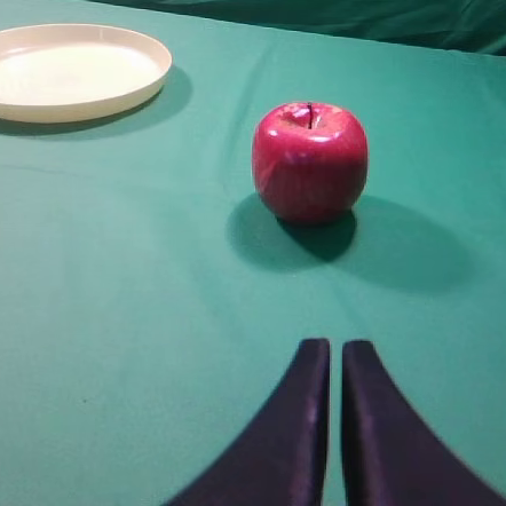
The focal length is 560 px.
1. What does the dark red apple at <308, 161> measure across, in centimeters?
7.1 centimeters
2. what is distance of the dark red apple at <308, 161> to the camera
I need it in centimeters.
32.7 centimeters
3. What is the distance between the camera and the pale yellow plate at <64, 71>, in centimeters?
51.3 centimeters
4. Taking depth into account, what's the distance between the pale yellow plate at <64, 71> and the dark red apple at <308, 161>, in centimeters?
31.0 centimeters
